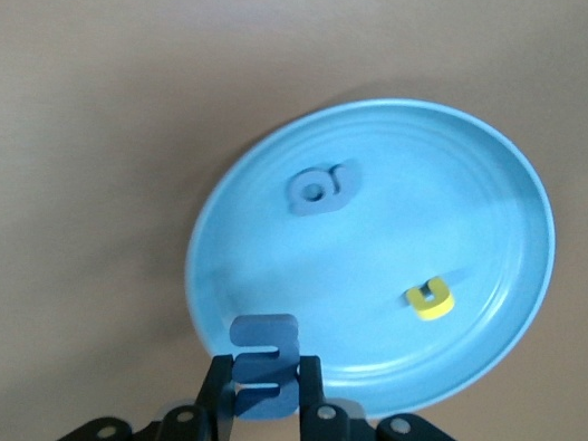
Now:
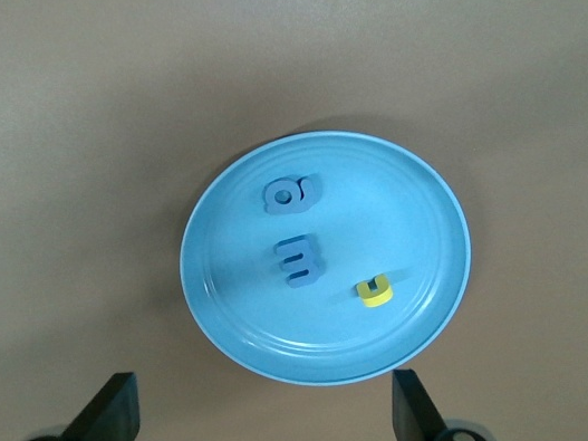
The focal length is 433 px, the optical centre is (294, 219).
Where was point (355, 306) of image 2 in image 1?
[406, 319]
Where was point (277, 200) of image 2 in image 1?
[304, 197]
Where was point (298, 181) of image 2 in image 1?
[330, 170]
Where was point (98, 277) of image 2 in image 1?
[88, 310]
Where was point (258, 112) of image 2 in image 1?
[272, 84]
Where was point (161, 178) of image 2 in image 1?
[154, 180]
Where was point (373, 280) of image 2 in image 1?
[426, 285]
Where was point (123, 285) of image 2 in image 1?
[120, 317]
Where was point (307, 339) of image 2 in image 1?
[350, 362]
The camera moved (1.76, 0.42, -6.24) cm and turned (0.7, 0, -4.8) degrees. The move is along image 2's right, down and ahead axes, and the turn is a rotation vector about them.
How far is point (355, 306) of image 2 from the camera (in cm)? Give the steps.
Same point in image 1: (406, 319)
Lens distortion: small
With the camera's turn undone = (406, 319) rotated by (-0.7, 0, 4.8) degrees = (397, 334)
Disparity in x = 397 - 355 = 42 px
Pixels from centre = 397 - 294 = 103 px
Depth = (focal length * move right - pixels from centre * move ahead) / disparity = (433 * 1.76 - 103 * (-6.24)) / 42 = (762.08 - (-642.72)) / 42 = 1404.8 / 42 = 33.4 cm
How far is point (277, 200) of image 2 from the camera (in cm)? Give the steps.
Same point in image 1: (304, 197)
Lens distortion: small
With the camera's turn undone = (304, 197) rotated by (-0.7, 0, 4.8) degrees = (306, 203)
Disparity in x = 306 - 277 = 29 px
Pixels from centre = 306 - 294 = 12 px
Depth = (focal length * move right - pixels from centre * move ahead) / disparity = (433 * 1.76 - 12 * (-6.24)) / 29 = (762.08 - (-74.88)) / 29 = 836.96 / 29 = 28.9 cm
